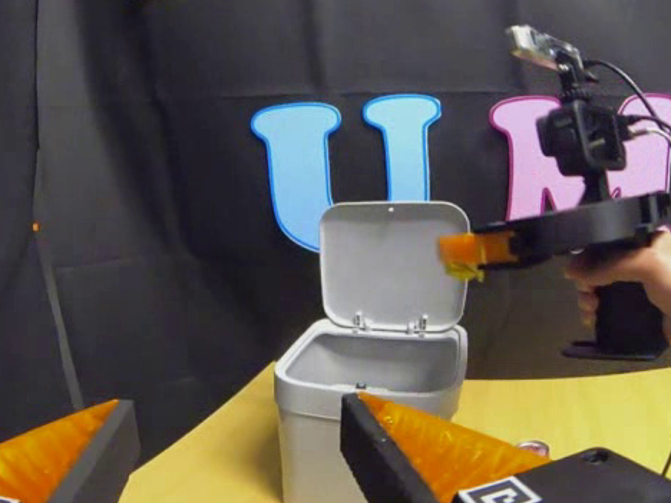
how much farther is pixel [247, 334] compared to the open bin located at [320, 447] That's about 48 cm.
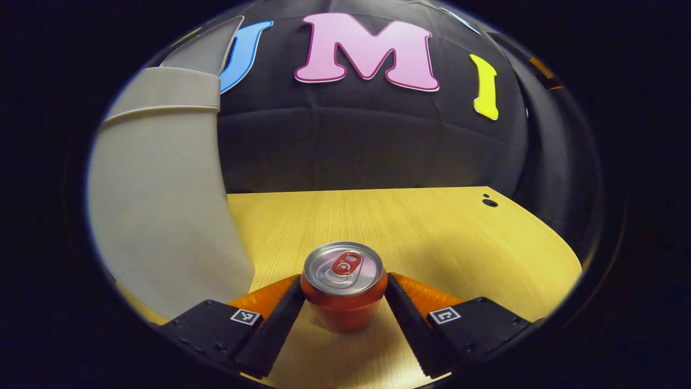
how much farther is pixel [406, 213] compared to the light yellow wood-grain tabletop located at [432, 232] That's about 7 cm.
